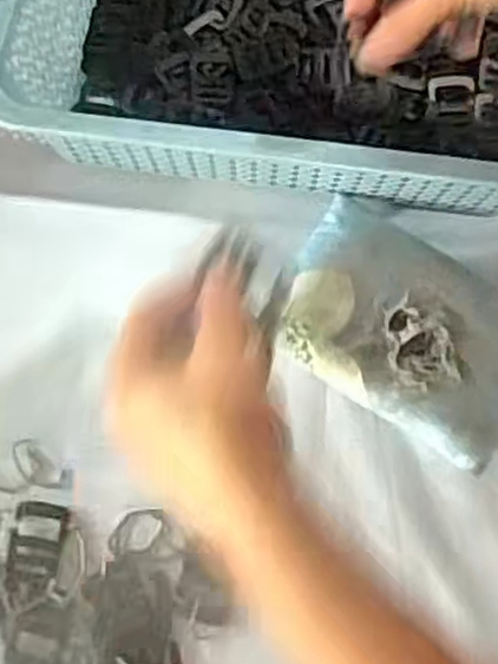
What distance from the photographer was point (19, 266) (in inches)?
22.37

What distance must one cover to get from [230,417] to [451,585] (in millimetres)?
267

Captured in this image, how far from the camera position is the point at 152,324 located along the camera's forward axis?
355 mm

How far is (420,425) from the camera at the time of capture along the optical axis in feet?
1.726

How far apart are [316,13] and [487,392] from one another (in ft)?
0.943

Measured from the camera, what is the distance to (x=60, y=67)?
59.5cm

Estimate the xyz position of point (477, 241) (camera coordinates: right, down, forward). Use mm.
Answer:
(157, -64, 590)

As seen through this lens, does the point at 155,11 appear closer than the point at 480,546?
No

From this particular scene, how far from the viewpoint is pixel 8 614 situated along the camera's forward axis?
0.518 meters

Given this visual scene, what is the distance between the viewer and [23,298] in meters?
0.566

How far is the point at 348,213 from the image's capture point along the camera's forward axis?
0.562 meters

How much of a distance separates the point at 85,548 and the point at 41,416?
83 mm

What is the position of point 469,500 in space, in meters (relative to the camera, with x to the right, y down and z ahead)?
(0.131, 0.096, 0.541)

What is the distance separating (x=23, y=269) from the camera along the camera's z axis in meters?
0.568

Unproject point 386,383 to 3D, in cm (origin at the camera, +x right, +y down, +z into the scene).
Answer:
(8.2, 2.8, 52.8)

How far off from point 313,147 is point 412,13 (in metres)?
0.111

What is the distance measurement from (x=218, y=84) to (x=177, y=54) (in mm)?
39

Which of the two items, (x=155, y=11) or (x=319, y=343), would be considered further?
(x=155, y=11)

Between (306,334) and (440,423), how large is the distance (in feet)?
0.306

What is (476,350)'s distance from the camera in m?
0.535

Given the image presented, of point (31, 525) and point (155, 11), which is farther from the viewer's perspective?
point (155, 11)
